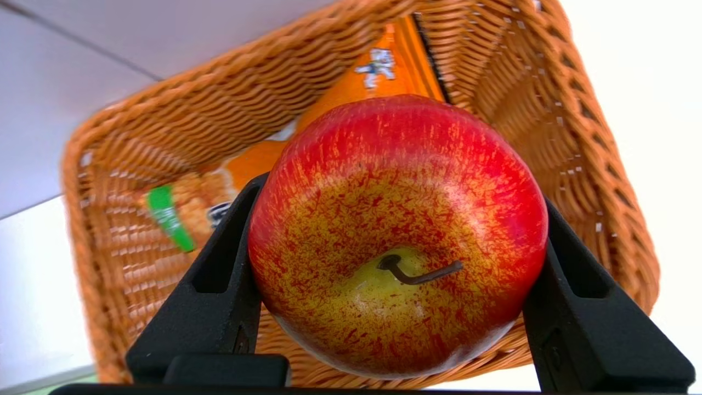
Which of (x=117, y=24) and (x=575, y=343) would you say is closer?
(x=575, y=343)

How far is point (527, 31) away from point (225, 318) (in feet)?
0.588

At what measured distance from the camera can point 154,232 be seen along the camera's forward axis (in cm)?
25.1

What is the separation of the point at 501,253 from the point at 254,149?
0.595 feet

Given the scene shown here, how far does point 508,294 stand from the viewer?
0.261ft

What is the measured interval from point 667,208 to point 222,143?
0.975ft

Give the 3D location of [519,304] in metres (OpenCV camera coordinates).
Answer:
(0.039, 0.024, 0.083)

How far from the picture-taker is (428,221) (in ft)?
0.241

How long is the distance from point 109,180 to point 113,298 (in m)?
0.077

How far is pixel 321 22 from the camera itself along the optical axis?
0.186 m

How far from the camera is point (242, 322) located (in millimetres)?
77

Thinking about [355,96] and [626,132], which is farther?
[626,132]

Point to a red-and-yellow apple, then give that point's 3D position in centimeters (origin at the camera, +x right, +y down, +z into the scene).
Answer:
(397, 230), at (0.9, 0.6, 7.4)

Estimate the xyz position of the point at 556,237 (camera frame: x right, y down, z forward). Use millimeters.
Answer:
(53, 10, 92)

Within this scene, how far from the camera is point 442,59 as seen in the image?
0.702 ft

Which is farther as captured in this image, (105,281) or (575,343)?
(105,281)

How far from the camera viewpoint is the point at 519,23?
172 mm

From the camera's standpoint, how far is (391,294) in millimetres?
81
